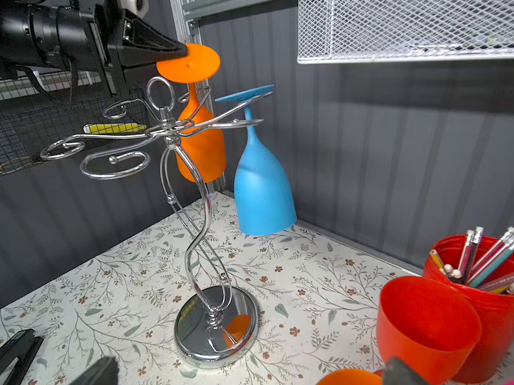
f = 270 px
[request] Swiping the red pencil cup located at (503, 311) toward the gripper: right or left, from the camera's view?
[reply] Left.
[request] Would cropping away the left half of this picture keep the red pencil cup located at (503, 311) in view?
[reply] Yes.
